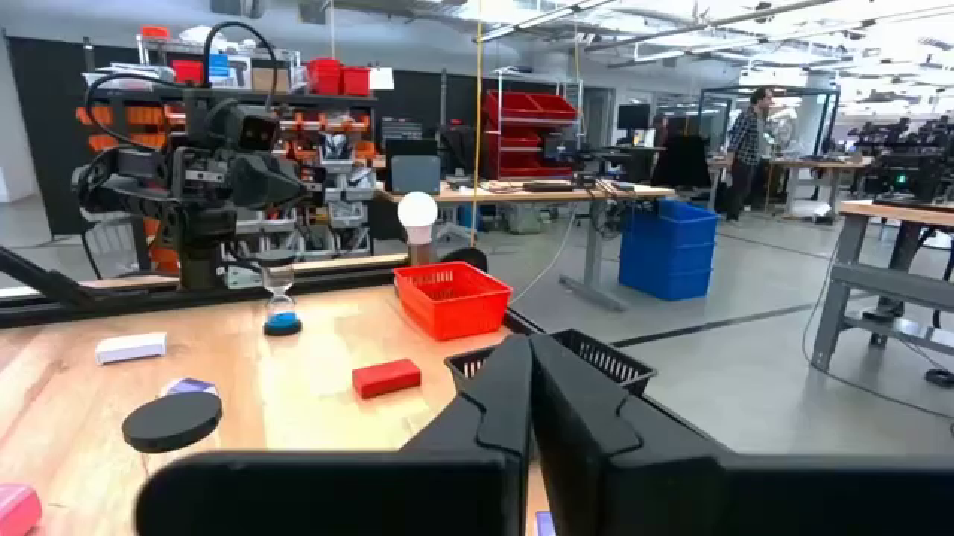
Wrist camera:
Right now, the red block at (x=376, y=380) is 38.1 centimeters from the gripper tips.
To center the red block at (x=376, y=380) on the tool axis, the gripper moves 10.9 centimeters to the left and 20.5 centimeters down.
